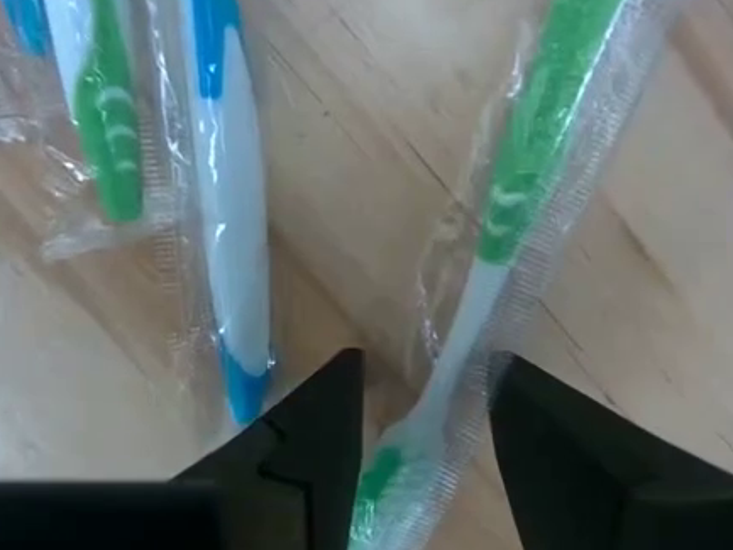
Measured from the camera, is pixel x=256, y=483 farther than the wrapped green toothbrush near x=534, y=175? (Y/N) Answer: N
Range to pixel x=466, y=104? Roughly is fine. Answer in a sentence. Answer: Along the camera's viewing axis, pixel x=466, y=104 is 0.10 metres out.
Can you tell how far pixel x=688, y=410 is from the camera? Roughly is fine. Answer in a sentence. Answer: Pixel x=688, y=410 appears at a camera distance of 0.11 metres.
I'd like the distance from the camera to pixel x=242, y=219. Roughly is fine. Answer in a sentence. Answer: The camera sees pixel x=242, y=219 at a depth of 0.10 metres.
